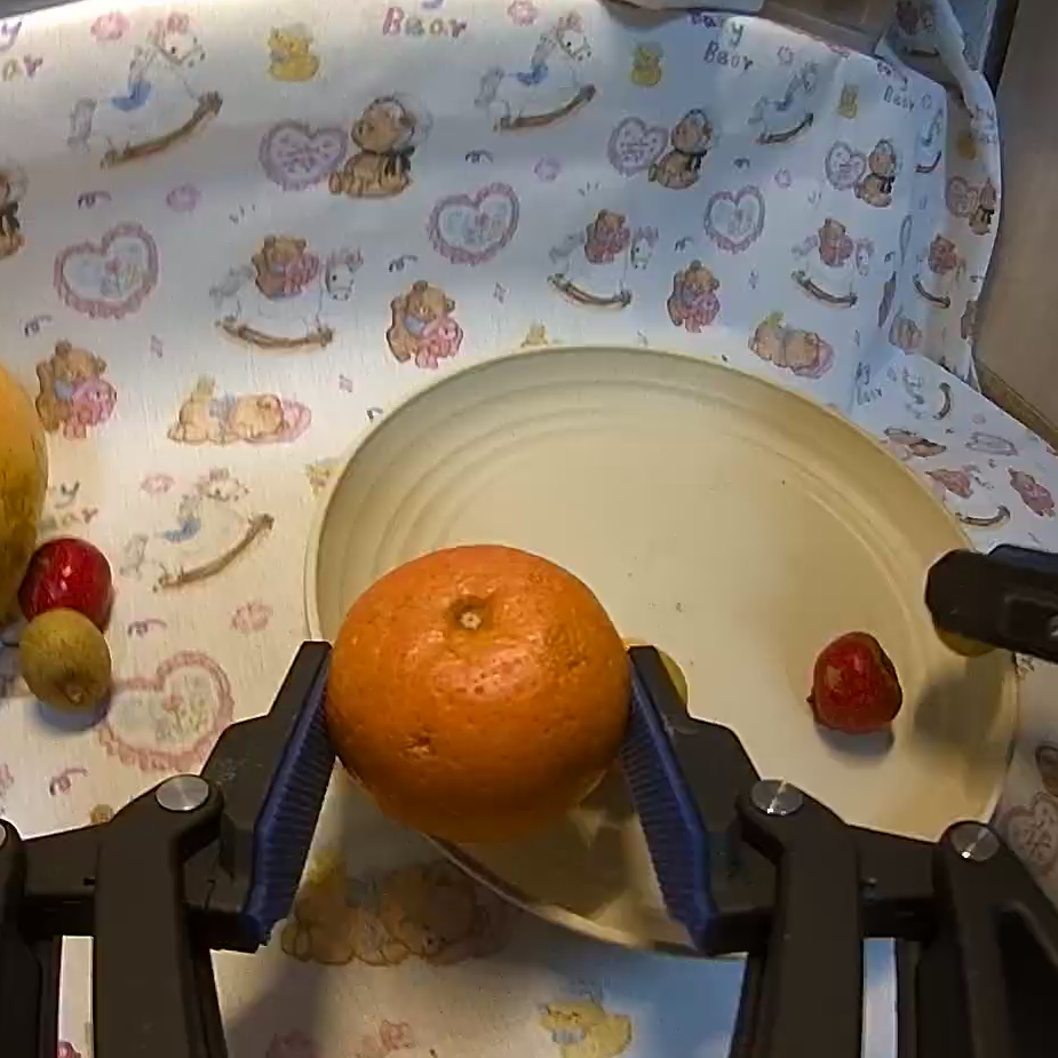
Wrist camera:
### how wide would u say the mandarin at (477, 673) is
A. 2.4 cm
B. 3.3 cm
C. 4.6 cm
C.

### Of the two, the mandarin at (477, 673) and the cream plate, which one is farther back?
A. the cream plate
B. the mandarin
A.

